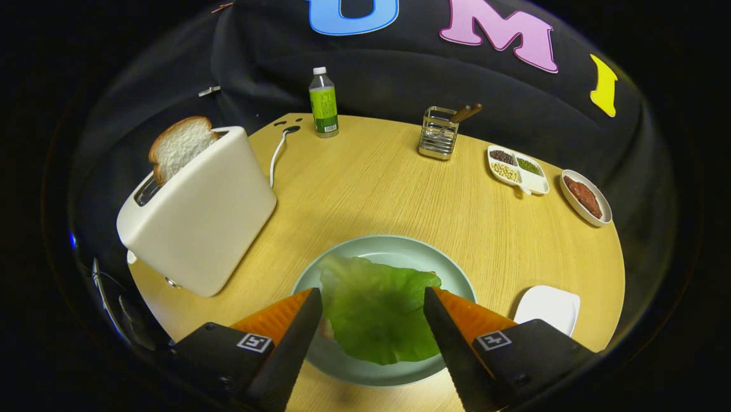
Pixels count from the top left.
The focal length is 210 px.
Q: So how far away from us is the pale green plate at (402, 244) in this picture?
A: 9.6 inches
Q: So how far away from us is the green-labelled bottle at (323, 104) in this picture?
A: 17.3 inches
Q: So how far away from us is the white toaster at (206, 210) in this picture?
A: 7.1 inches
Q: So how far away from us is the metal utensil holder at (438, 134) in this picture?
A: 15.4 inches
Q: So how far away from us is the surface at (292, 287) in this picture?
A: 8.8 inches
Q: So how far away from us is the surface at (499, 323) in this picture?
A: 3.0 inches
